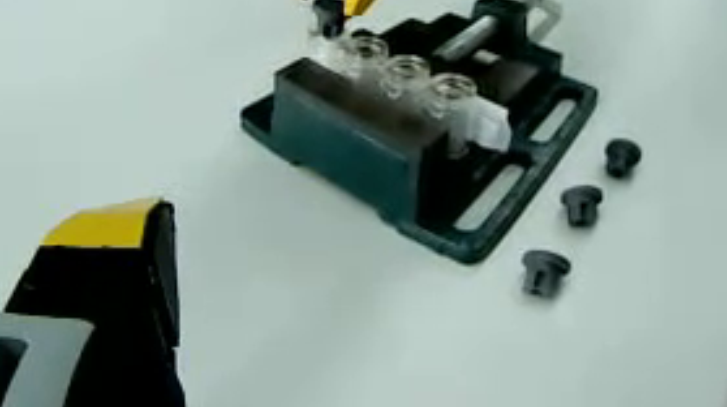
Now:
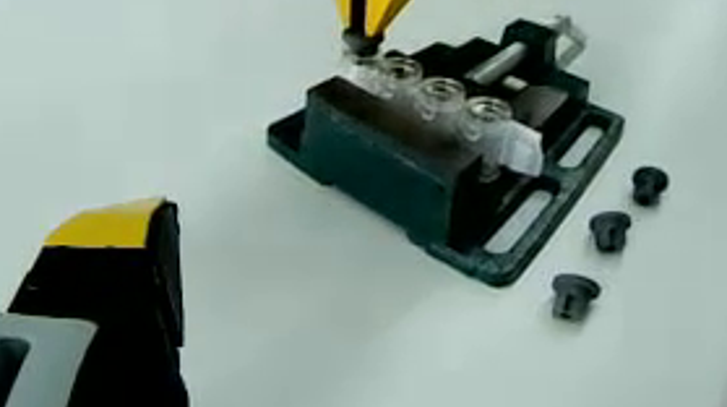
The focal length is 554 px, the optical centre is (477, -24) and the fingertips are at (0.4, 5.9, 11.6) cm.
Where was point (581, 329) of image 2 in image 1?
[553, 305]
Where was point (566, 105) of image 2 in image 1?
[537, 79]
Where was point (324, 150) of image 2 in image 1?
[293, 131]
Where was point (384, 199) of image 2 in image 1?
[354, 179]
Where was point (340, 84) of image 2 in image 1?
[307, 65]
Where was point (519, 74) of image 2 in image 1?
[491, 48]
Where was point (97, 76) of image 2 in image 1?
[76, 71]
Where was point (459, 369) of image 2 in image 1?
[433, 348]
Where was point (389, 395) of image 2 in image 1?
[364, 375]
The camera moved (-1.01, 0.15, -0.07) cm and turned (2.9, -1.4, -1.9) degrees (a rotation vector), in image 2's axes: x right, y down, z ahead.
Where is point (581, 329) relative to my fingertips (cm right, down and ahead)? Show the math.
Match in image 1: (553, 305)
Lens distortion: too large to triangulate
Depth ≈ 17.4 cm
Right of the camera ≈ 3.9 cm
Down from the camera ≈ 13.2 cm
From the fingertips = (right, down, depth) - fingertips = (3.9, 13.2, 17.4) - (0.4, 5.9, 11.6) = (3.5, 7.3, 5.8) cm
Between the fingers? no
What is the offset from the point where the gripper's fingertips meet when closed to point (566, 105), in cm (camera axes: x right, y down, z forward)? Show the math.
Match in image 1: (537, 79)
Lens distortion: too large to triangulate
Depth ≈ 29.1 cm
Right of the camera ≈ 4.8 cm
Down from the camera ≈ 7.0 cm
From the fingertips = (right, down, depth) - fingertips = (4.8, 7.0, 29.1) - (0.4, 5.9, 11.6) = (4.4, 1.1, 17.5) cm
Between the fingers? no
